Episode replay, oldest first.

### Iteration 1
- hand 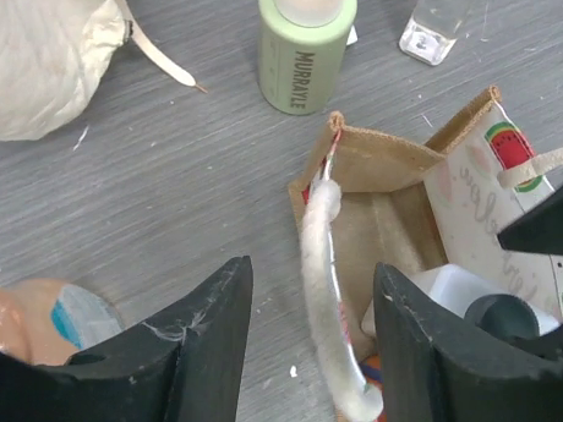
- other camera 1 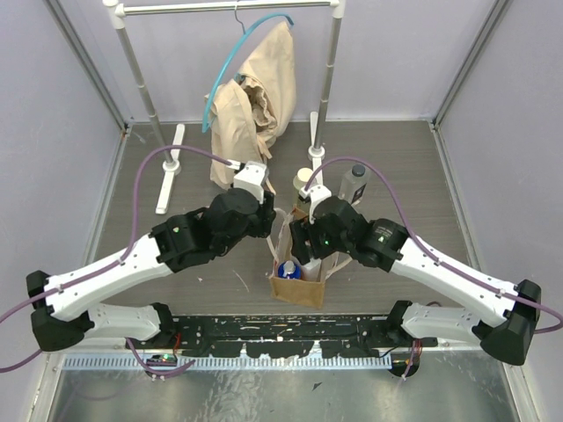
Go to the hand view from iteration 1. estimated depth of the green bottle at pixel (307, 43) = 32.4 cm

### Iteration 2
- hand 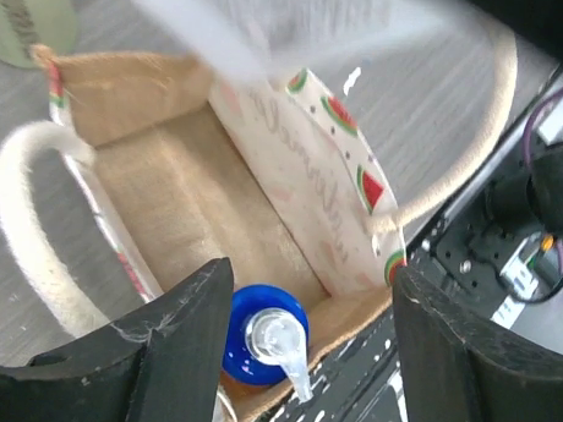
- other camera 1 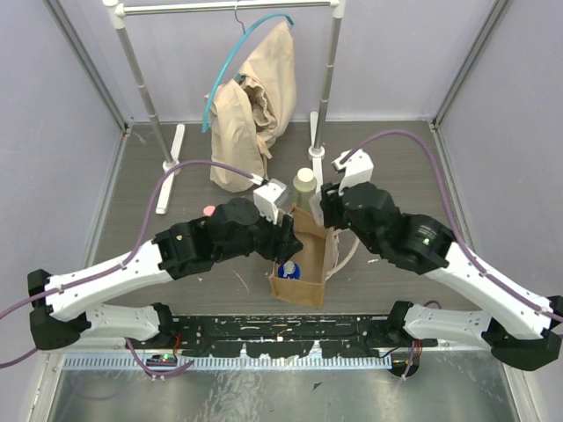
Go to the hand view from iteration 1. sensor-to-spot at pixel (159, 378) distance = 6.3 cm
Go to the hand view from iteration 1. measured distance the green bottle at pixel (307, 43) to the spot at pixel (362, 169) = 9.3 cm
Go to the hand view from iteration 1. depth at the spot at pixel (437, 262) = 41.5 cm
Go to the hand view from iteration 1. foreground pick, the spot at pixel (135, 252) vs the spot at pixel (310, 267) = the spot at pixel (310, 267)
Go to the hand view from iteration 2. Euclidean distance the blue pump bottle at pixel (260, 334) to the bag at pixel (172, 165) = 21.7 cm
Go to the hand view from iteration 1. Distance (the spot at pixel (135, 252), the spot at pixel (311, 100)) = 19.6 cm
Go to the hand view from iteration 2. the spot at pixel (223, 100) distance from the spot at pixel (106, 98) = 10.7 cm
